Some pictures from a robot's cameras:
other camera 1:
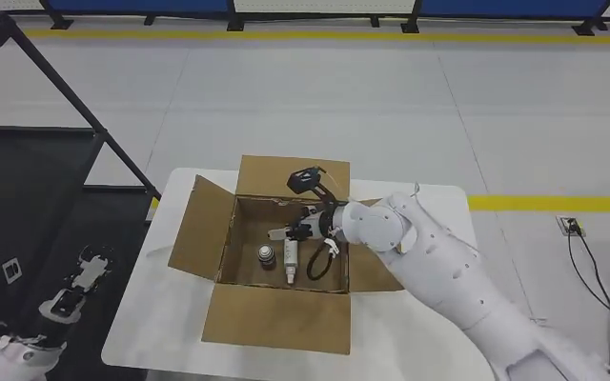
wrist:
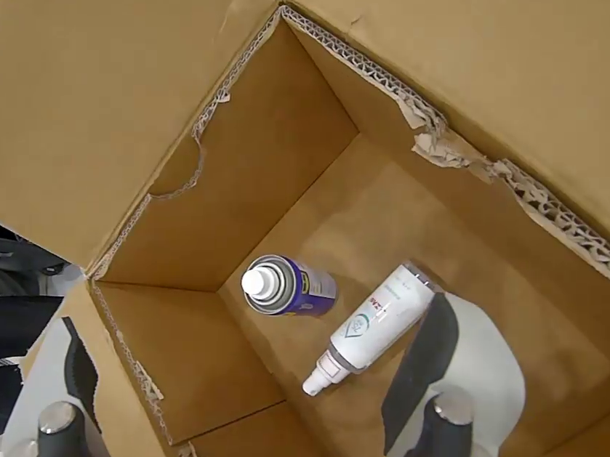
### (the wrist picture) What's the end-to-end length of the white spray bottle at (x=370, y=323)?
5.4 inches

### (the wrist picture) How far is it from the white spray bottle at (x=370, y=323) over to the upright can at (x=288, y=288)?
2.8 inches

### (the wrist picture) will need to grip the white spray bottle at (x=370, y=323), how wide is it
1.5 inches

